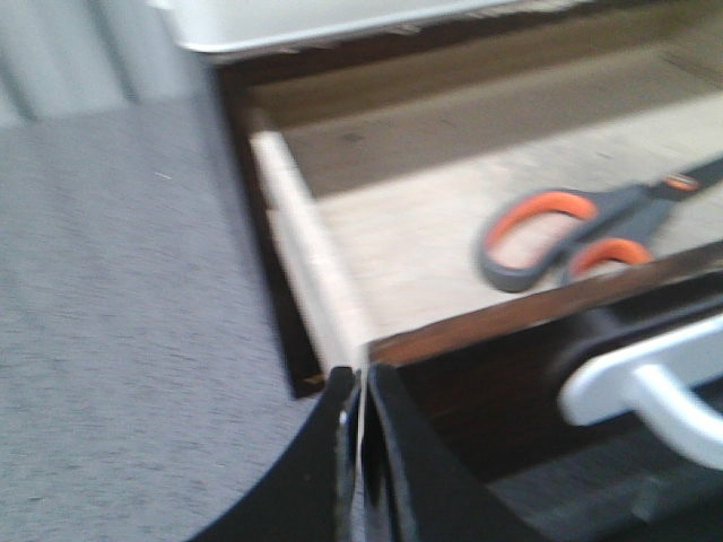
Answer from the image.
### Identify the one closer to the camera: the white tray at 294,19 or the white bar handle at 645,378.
The white bar handle is nearer.

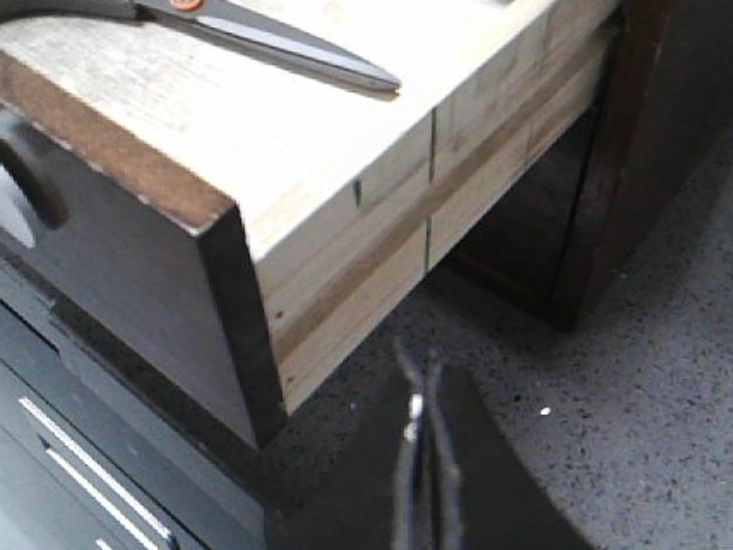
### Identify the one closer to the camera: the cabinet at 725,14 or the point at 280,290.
The point at 280,290 is nearer.

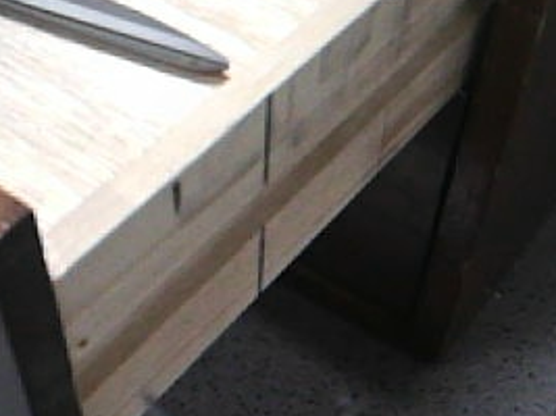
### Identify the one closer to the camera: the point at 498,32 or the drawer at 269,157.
The drawer at 269,157 is nearer.

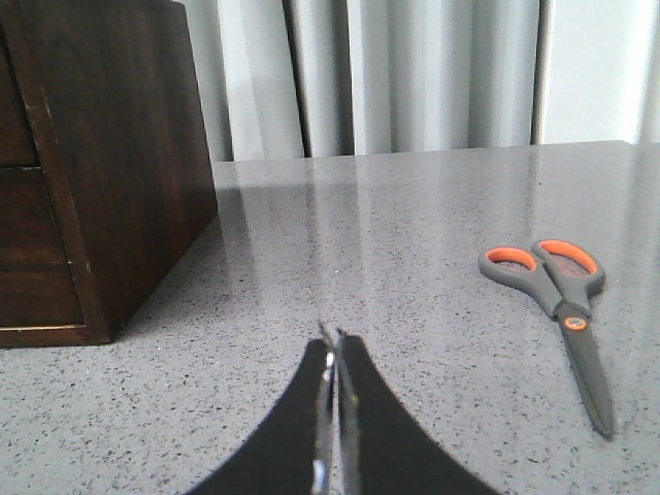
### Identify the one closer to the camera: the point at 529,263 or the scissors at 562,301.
The scissors at 562,301 is nearer.

